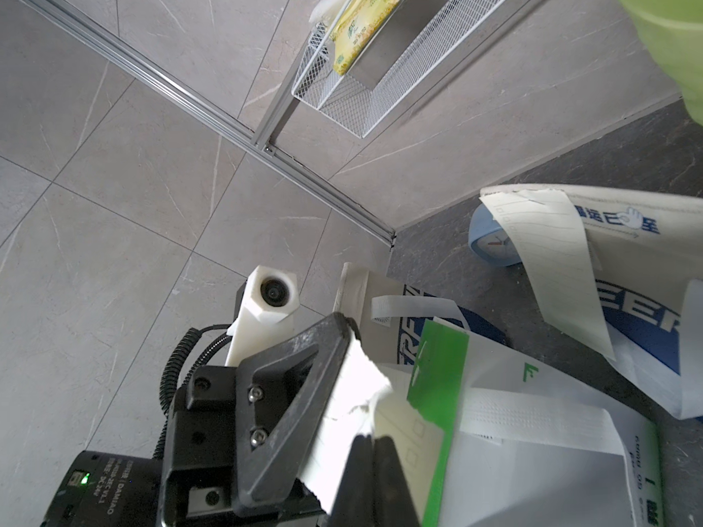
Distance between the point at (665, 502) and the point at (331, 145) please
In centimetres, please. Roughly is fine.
About 75 centimetres.
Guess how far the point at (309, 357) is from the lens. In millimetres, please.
About 158 millimetres.
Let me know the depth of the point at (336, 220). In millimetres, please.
About 940 millimetres.
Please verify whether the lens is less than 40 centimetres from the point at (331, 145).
No.
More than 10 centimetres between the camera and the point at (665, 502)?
Yes.
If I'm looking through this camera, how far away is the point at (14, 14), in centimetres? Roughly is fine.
About 68 centimetres.
